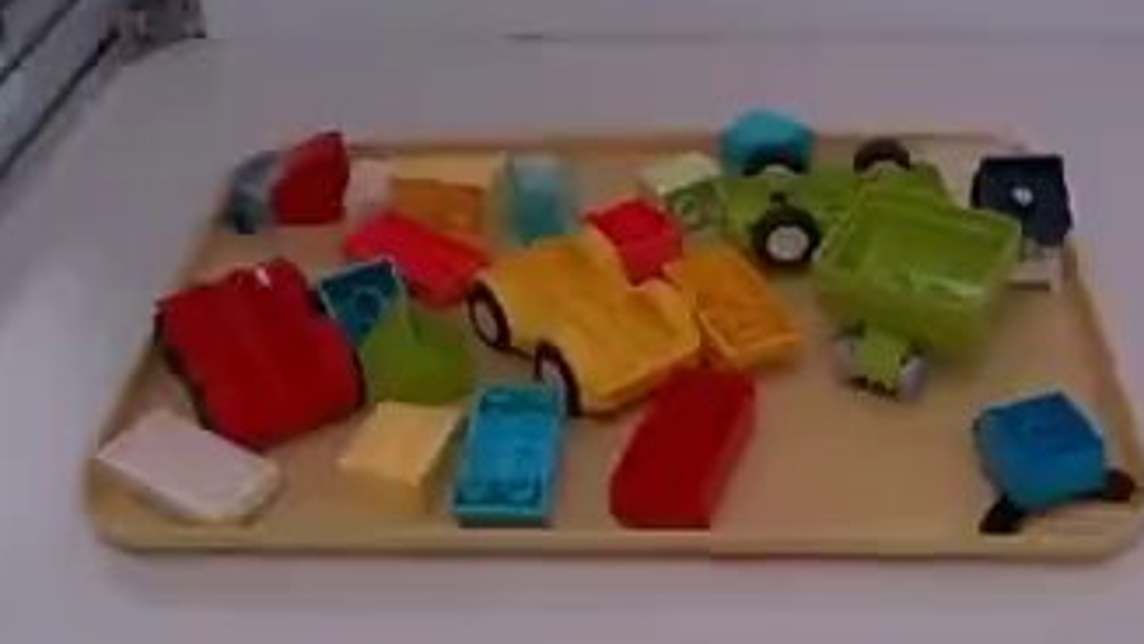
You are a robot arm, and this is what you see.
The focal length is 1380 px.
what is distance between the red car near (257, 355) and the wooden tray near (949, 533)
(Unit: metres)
My estimate is 0.260m.
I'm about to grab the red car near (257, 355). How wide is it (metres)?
It's about 0.060m across.
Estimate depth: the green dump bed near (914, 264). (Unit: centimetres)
52.4cm.
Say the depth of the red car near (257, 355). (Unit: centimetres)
The camera is 51.6cm from the red car near (257, 355).
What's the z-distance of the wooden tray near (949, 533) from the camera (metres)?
About 0.465m from the camera.
